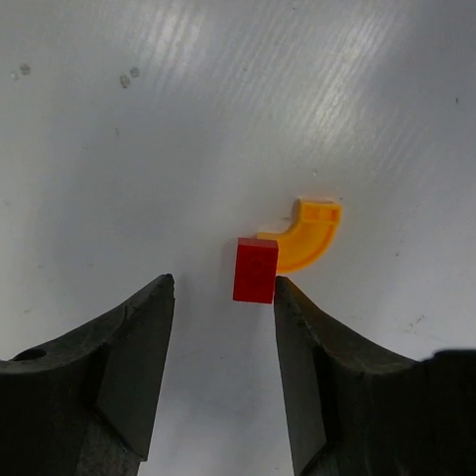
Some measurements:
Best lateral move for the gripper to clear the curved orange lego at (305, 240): left.
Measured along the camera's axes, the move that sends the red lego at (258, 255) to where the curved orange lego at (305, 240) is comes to 20 millimeters to the right, 6 millimeters up and 12 millimeters forward.
